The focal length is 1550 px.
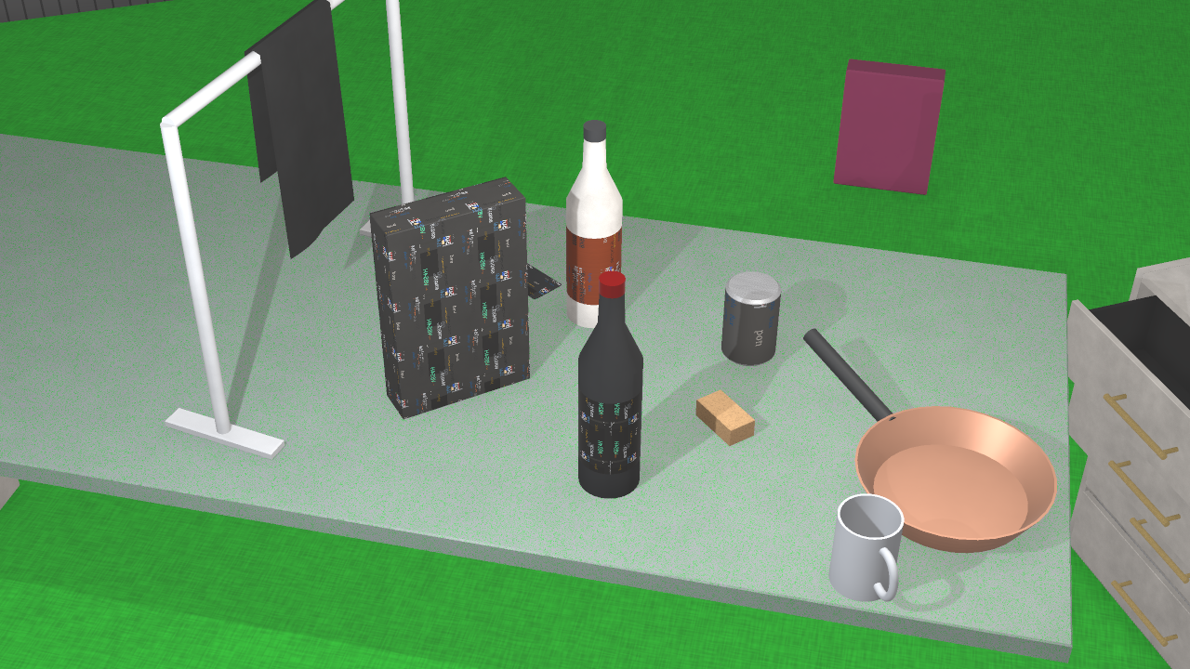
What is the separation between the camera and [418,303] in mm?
1910

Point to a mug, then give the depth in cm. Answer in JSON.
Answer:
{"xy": [864, 557], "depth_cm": 171.3}

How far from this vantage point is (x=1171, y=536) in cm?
253.4

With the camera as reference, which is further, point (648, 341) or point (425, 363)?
point (648, 341)

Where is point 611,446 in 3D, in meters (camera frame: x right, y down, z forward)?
(0.019, 0.133, 1.836)

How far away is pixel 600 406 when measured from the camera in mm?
1802

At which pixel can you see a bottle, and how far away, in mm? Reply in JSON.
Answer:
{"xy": [591, 229], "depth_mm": 2065}

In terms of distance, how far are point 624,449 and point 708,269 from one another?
1.678 feet

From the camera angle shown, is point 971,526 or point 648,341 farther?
point 648,341

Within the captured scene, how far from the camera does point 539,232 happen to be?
92.80 inches

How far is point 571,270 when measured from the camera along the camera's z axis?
2.12 m

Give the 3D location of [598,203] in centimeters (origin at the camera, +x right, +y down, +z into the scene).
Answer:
(0.4, -17.3, 204.9)

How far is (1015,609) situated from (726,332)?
54.8cm

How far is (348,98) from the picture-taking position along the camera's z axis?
444.3 cm

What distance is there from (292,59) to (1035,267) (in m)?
2.39

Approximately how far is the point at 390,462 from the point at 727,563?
1.459 feet

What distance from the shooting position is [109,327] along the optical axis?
7.082 feet

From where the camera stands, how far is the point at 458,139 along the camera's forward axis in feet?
13.96

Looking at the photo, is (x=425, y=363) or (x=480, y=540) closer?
(x=480, y=540)
